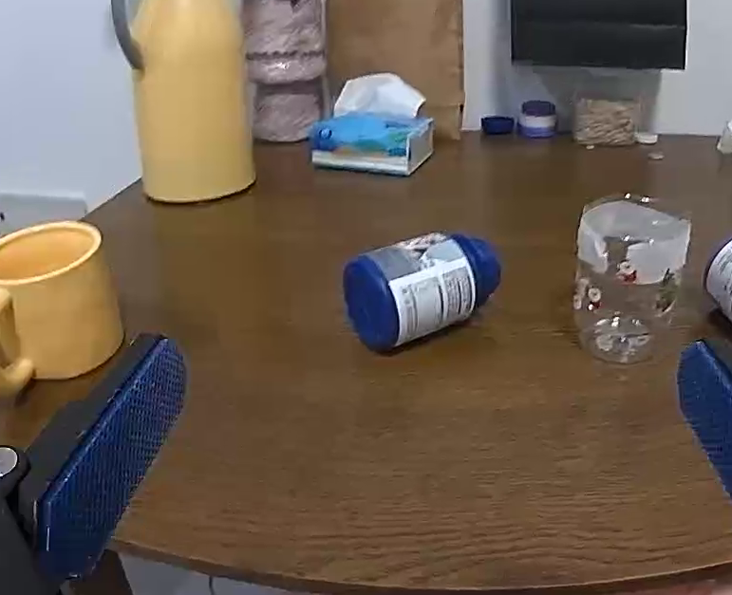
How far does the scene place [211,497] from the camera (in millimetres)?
274

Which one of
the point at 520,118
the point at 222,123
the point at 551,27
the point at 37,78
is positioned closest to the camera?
the point at 222,123

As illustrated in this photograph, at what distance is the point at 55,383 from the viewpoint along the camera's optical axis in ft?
1.139

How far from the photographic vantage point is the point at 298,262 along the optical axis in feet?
1.639

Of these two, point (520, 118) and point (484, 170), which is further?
point (520, 118)

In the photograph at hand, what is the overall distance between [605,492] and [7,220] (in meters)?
1.329

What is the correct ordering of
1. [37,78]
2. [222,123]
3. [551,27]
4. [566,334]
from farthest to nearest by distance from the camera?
[37,78]
[551,27]
[222,123]
[566,334]

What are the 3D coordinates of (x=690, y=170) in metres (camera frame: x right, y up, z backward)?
(0.426, 0.153, -0.672)

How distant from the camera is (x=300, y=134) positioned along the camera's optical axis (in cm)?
85.2

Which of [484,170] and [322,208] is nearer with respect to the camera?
[322,208]

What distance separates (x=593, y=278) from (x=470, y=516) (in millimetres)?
159

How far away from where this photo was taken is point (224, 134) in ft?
2.033

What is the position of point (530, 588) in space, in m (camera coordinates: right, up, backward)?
(0.064, -0.127, -0.220)

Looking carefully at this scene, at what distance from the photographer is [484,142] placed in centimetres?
81.8

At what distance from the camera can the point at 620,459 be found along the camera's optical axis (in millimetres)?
276

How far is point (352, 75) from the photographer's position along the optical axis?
0.837 meters

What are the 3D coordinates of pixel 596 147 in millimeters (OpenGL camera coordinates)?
(331, 208, -774)

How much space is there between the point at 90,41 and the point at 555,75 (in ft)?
2.762

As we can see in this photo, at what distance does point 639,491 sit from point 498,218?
362mm

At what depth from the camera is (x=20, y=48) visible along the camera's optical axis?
96.9 cm

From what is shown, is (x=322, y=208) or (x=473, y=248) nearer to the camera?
(x=473, y=248)

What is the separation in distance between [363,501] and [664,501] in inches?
5.66

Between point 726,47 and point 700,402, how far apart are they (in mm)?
925
